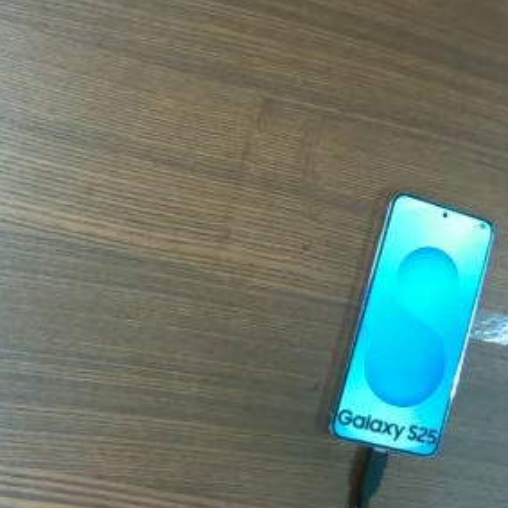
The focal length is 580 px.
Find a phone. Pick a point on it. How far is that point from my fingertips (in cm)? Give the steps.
Where the fingertips would meet: pixel (266, 417), depth ≈ 9.5 cm
Phone: pixel (433, 254), depth ≈ 34.5 cm
Forward = object depth − fingertip depth = 34.5 − 9.5 = 25.0 cm
Right of the fingertips ≈ 9.7 cm
Down from the fingertips ≈ -0.9 cm
Straight-line distance = √(forward² + right² + down²) = √(25.0² + 9.7² + (-0.9)²) = 26.8 cm
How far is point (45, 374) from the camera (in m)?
0.299
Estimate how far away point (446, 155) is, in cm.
35.7
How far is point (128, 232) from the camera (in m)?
0.311
